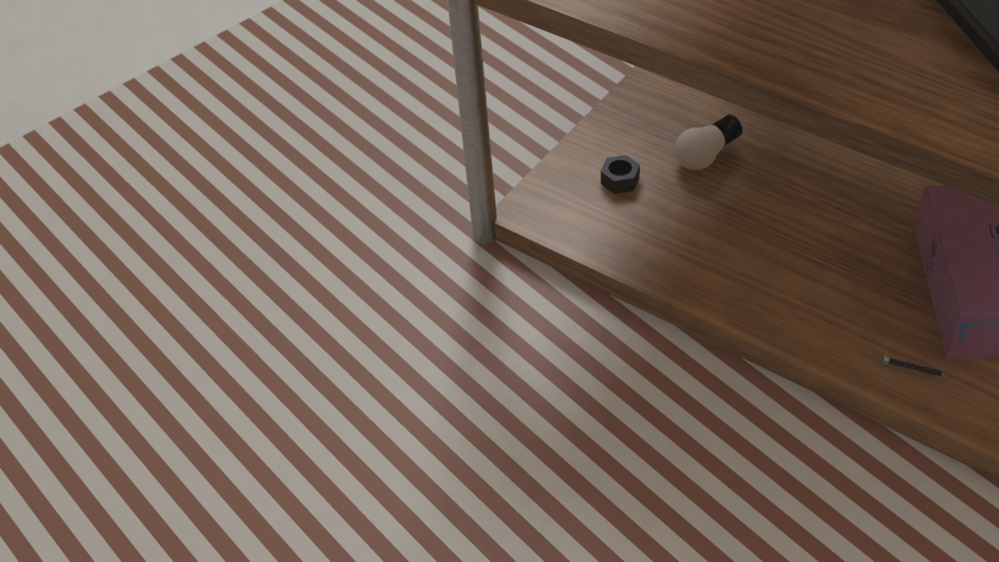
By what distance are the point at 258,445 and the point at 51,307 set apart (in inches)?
5.22

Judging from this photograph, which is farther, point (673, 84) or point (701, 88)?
point (673, 84)

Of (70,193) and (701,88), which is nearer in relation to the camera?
(701,88)

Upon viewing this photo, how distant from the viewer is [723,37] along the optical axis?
0.475m

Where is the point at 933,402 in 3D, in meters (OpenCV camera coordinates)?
(0.170, 0.048, 0.523)

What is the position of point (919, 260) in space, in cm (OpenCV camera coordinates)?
(18.1, -0.9, 57.4)

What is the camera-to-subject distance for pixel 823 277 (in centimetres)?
57.0

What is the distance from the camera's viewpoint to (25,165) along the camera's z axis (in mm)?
671

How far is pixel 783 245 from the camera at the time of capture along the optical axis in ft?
1.918

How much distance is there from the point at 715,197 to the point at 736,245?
0.102 ft

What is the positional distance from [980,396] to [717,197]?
14.8cm

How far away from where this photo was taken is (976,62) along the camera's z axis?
45.7 centimetres

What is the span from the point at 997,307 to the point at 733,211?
0.418 ft

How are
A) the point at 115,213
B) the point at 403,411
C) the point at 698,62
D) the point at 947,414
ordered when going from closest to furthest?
the point at 698,62
the point at 947,414
the point at 403,411
the point at 115,213

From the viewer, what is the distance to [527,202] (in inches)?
24.12

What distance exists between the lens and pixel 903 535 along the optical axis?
1.634 feet

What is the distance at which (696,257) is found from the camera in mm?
583

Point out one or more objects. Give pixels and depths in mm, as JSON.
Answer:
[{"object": "bolt", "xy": [910, 365], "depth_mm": 531}, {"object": "bulb", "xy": [705, 142], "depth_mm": 607}]
